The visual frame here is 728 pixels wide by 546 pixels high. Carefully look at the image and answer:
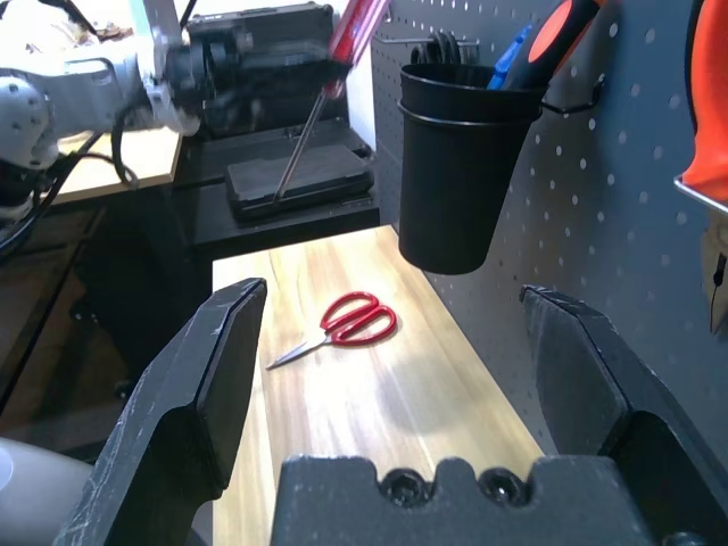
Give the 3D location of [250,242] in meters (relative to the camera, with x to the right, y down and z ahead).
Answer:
(-0.222, -0.066, 0.963)

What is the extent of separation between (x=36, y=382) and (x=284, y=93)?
1.425 m

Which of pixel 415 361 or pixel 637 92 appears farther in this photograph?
pixel 415 361

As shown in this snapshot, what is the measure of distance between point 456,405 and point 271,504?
0.196 meters

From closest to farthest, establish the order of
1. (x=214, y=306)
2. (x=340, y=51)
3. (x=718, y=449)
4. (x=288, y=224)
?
(x=214, y=306) → (x=718, y=449) → (x=340, y=51) → (x=288, y=224)

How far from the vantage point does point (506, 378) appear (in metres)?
0.437

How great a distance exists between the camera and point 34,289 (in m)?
1.648

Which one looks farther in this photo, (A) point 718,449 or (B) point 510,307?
(B) point 510,307

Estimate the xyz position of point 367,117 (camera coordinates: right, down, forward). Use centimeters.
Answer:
(4.1, -46.3, 132.1)

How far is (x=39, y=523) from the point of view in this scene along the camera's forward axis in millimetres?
382

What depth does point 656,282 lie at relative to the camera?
233 mm

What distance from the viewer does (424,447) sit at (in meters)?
0.407

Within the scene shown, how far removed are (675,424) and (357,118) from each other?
1479 mm

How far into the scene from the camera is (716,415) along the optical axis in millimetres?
214

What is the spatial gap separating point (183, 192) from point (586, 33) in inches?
42.26

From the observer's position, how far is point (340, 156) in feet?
3.775

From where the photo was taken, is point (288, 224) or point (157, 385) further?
point (288, 224)

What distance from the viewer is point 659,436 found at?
74mm

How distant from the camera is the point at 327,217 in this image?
0.988 metres

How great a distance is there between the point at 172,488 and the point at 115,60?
0.984 ft

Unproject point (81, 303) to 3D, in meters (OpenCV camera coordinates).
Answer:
(-0.615, 0.067, 1.003)

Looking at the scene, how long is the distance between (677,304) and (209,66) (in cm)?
30.7

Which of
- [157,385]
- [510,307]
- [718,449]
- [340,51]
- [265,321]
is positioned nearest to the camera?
[157,385]
